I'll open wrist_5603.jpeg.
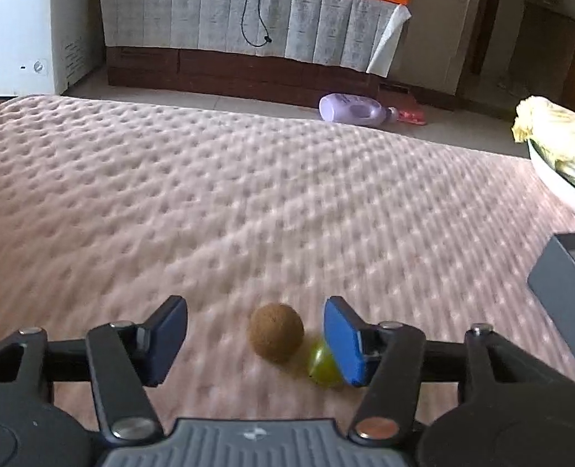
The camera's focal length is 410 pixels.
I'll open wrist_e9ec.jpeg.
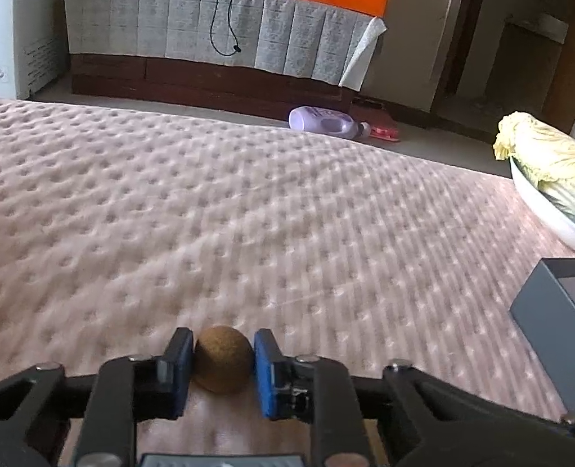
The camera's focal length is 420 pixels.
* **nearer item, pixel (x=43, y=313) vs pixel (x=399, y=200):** Pixel (x=43, y=313).
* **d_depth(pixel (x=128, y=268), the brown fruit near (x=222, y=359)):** 6 cm.
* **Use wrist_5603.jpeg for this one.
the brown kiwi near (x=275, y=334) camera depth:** 18 cm.
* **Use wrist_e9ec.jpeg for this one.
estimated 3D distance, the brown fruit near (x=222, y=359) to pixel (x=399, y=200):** 22 cm.
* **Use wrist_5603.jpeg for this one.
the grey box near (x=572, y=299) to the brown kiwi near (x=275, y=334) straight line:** 18 cm.
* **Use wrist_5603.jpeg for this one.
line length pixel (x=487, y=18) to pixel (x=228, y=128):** 329 cm.
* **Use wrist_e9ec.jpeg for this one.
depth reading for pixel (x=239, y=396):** 15 cm.
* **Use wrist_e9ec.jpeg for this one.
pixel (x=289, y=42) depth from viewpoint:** 146 cm.
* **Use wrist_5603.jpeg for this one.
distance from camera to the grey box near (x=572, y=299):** 21 cm.
